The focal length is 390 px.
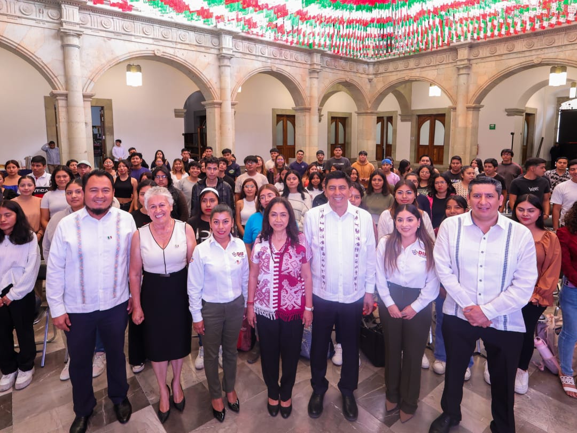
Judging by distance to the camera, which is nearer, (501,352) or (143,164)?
(501,352)

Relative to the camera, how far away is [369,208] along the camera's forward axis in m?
4.56

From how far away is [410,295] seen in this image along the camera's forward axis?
8.42 feet

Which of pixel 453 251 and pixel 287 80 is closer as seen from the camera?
pixel 453 251

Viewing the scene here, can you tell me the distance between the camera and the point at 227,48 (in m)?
10.0

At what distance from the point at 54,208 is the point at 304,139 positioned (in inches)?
365

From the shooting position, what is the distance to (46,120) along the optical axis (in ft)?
38.5

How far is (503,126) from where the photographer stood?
14.0 meters

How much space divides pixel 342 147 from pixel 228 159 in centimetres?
1261

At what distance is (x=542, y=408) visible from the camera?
2.75m

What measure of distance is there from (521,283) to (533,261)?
142 millimetres

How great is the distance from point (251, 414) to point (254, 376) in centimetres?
46

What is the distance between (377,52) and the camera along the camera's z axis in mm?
12567

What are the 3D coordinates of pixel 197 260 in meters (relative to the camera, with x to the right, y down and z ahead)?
(-0.58, 0.28, 2.51)

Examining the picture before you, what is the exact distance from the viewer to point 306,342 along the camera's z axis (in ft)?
11.4

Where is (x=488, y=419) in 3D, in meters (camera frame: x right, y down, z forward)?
(1.37, 1.39, 2.65)

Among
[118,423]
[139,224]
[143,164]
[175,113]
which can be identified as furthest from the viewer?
[175,113]

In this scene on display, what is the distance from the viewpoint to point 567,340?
2.96 m

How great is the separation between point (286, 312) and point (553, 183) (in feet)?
17.2

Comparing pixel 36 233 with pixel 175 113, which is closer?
pixel 36 233

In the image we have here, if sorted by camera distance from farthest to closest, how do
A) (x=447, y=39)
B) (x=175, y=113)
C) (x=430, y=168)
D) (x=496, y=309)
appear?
(x=175, y=113) > (x=447, y=39) > (x=430, y=168) > (x=496, y=309)

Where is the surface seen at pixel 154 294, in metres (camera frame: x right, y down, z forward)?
(-0.88, 0.52, 2.60)

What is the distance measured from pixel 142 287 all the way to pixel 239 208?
189 centimetres
